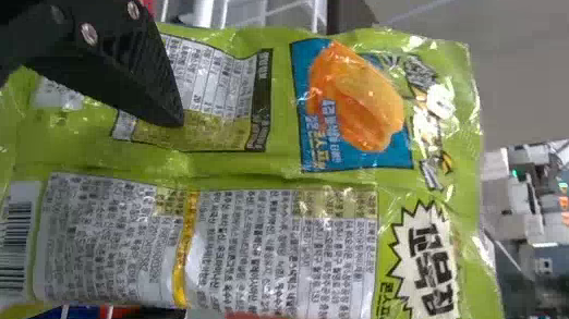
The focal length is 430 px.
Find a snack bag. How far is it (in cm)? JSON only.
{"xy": [310, 197], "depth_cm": 16.9}
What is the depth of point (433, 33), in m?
1.449
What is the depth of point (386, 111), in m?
0.184
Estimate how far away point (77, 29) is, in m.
0.111
